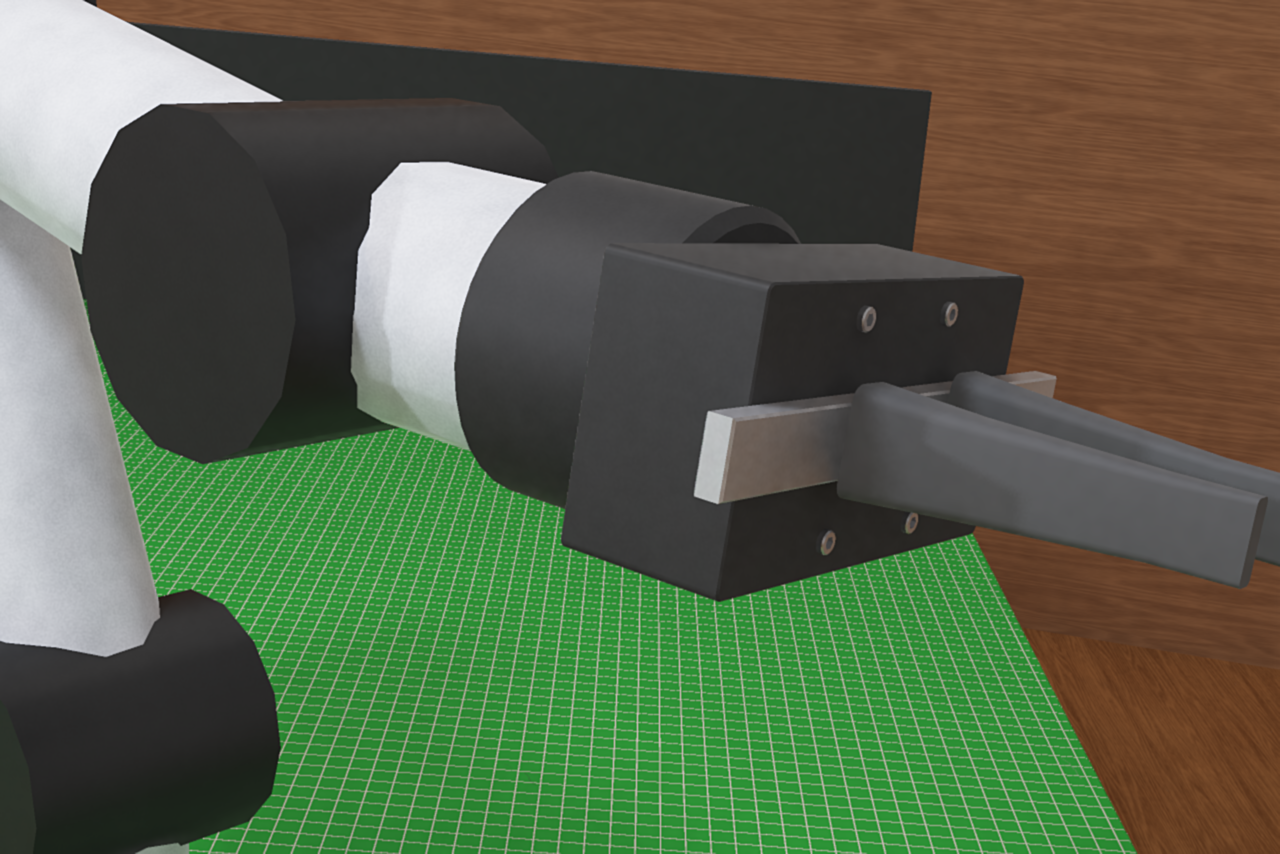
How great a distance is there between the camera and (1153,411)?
118.45 inches

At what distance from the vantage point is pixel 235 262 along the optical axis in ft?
1.367

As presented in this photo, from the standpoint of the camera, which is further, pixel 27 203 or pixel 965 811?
pixel 965 811

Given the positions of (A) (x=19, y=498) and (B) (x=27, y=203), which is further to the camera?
(A) (x=19, y=498)

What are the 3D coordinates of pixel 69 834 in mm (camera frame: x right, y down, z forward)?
(-168, 120, 563)

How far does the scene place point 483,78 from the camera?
175.7 centimetres

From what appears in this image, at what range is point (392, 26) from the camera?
3165 mm

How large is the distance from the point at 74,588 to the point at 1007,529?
0.343 metres

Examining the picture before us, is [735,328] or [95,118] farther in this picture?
[95,118]

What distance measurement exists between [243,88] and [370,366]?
4.29 inches

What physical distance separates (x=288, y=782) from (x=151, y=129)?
0.506 m

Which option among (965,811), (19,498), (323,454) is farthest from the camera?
(323,454)

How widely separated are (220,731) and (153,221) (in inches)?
8.58

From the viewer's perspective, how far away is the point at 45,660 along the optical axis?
1.885 ft

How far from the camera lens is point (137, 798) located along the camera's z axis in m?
0.577

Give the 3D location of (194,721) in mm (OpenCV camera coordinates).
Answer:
(-138, 91, 592)

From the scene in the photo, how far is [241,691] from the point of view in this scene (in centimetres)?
60.7

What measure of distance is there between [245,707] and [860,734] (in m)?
0.453

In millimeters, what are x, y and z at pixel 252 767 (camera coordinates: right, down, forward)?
(-124, 109, 610)

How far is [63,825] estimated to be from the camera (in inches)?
22.02

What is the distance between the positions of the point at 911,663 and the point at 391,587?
0.308 meters

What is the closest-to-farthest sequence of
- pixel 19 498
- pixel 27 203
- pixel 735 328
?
1. pixel 735 328
2. pixel 27 203
3. pixel 19 498

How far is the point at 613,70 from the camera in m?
1.755
